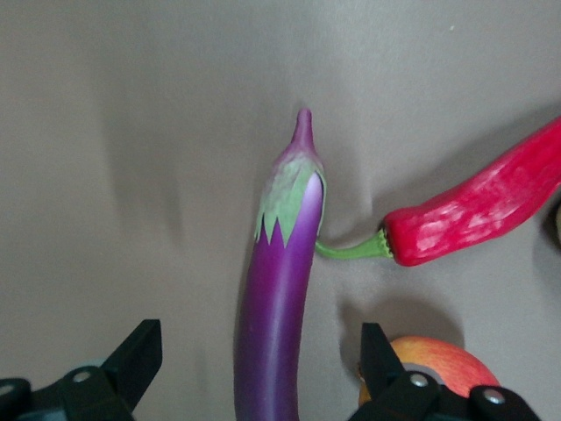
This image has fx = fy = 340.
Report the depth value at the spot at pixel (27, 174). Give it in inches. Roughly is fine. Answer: approx. 9 in
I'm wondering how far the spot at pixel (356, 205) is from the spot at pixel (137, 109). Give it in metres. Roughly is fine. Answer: approx. 0.15 m
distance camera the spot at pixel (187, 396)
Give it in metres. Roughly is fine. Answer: approx. 0.24 m
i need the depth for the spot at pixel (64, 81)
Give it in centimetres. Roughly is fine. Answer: approx. 22 cm
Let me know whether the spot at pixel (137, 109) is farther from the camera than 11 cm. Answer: yes
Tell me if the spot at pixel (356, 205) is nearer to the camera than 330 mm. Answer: yes
